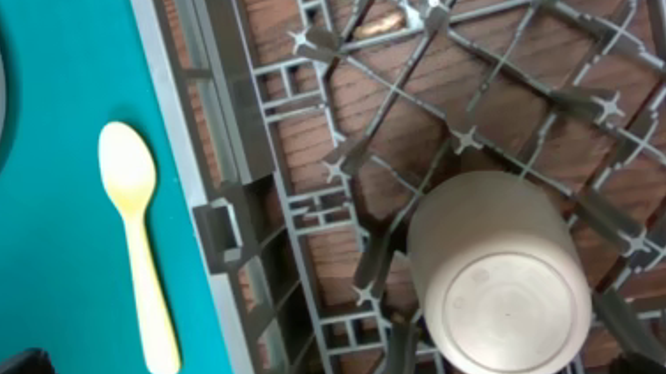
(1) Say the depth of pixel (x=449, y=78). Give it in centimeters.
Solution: 29.9 cm
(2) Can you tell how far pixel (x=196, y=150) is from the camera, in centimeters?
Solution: 23.0 cm
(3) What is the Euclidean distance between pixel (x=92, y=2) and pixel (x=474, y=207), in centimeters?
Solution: 24.9 cm
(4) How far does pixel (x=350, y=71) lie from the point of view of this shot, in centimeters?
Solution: 30.7 cm
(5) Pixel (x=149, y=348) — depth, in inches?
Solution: 13.9 in
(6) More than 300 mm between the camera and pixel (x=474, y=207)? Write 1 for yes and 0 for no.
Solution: 0
